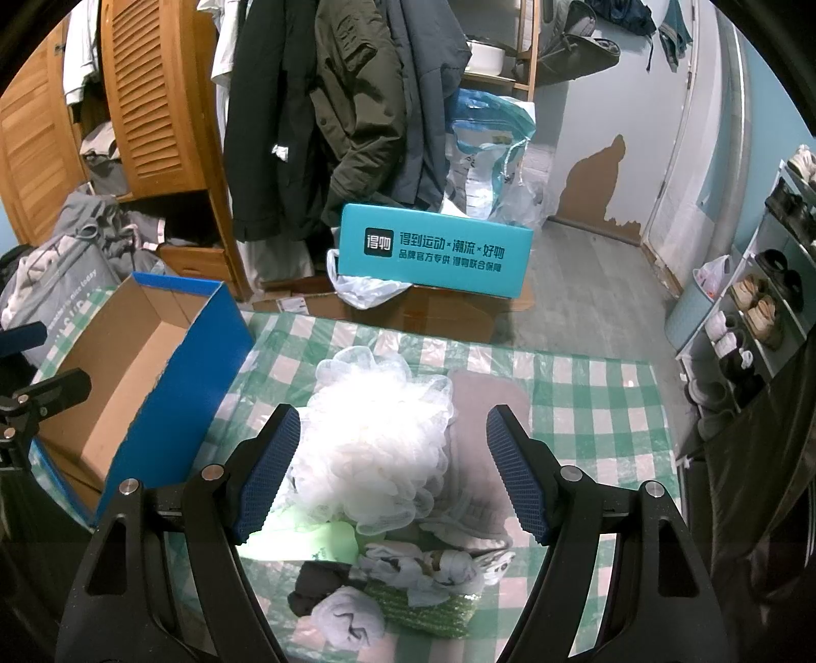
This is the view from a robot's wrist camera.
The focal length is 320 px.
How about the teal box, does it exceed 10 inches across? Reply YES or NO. NO
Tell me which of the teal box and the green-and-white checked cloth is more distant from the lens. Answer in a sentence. Depth comparison of the teal box and the green-and-white checked cloth: the farther is the teal box.
